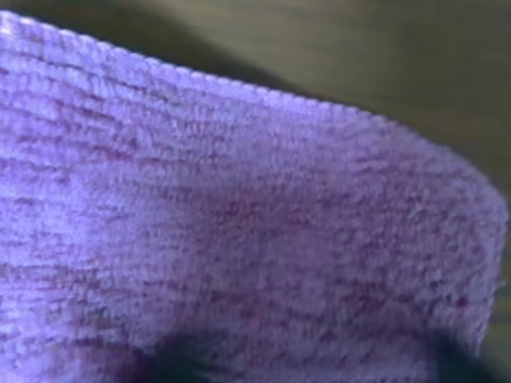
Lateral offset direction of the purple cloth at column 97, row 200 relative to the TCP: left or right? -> Left.
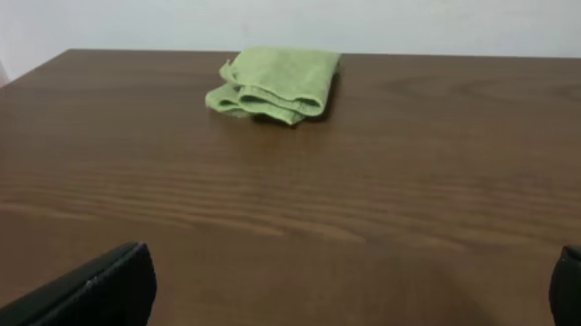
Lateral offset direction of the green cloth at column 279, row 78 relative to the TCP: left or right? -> Left.
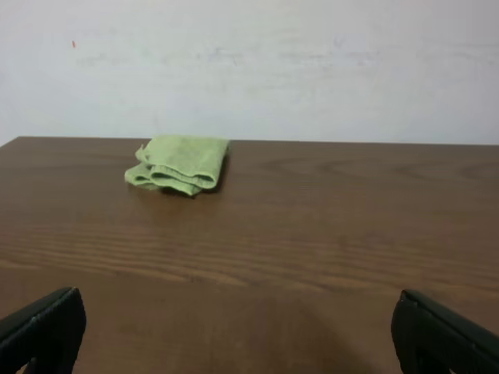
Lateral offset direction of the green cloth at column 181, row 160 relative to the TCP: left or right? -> Left.
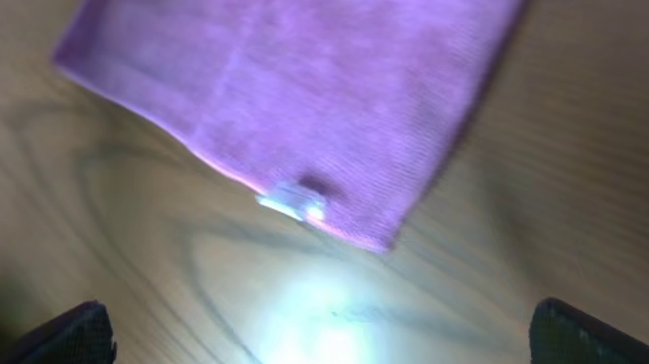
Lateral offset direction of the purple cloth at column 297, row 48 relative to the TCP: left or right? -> Left.
